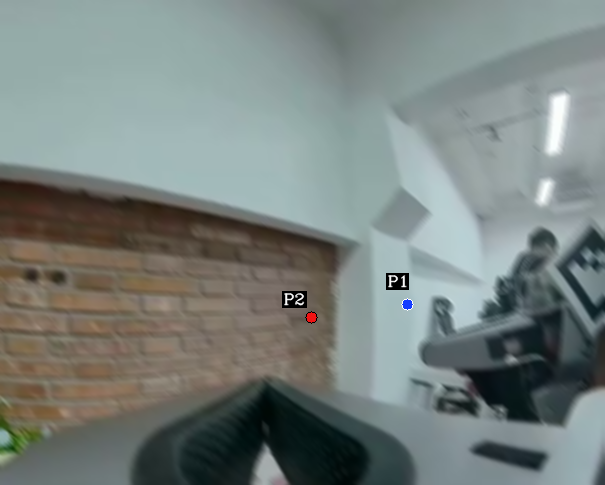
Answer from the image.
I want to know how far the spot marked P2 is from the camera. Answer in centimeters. 96.1
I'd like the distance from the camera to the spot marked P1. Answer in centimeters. 118.3
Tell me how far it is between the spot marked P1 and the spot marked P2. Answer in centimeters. 56.4
